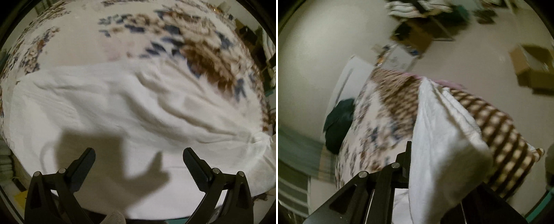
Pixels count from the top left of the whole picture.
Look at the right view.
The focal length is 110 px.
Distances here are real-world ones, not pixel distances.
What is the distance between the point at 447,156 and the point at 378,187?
0.163 feet

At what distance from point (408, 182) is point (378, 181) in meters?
0.021

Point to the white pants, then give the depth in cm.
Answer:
(439,137), 7.3 cm

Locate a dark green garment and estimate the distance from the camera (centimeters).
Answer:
(338, 124), 151.9 centimeters

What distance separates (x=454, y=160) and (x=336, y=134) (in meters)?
2.092

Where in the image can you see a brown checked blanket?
(502,131)

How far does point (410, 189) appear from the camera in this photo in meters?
0.061

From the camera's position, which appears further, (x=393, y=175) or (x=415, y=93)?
(x=415, y=93)

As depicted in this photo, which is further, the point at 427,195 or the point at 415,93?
the point at 415,93

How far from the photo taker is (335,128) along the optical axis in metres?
1.521

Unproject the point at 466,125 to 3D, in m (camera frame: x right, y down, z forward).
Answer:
(0.038, 0.006, 0.074)

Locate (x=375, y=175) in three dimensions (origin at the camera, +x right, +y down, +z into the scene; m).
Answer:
(-0.033, 0.049, 0.074)

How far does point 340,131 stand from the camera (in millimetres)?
1523

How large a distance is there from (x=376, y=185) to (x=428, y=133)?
56 mm

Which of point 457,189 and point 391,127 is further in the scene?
point 391,127

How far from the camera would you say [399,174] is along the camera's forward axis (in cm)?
7.3

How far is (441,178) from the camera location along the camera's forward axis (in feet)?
0.178

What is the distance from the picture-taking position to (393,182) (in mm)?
65

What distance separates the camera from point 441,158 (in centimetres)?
6.2

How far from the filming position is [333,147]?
5.132 ft
